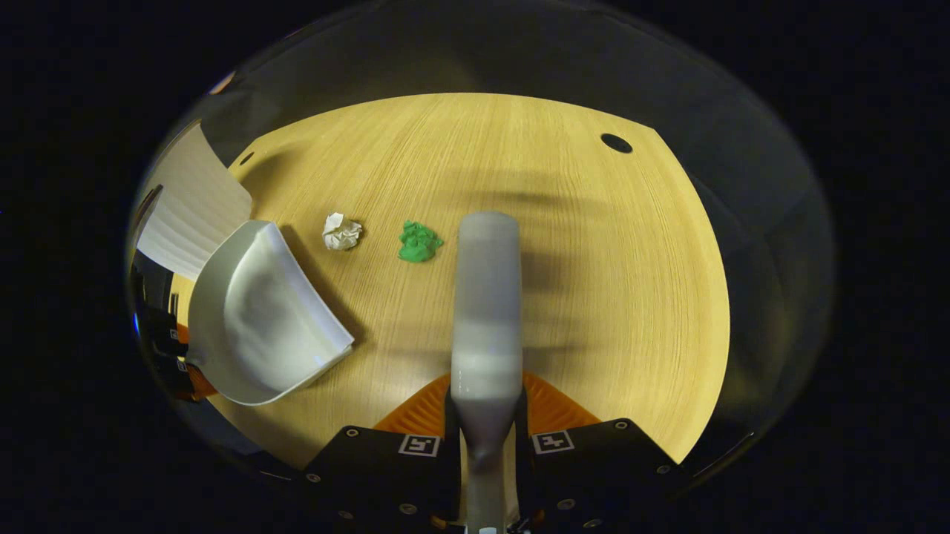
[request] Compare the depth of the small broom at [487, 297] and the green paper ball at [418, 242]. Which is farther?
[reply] green paper ball
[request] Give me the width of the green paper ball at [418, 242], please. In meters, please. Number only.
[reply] 0.034
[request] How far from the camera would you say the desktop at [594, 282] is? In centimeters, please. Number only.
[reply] 18.3
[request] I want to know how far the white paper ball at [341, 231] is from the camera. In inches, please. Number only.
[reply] 7.4
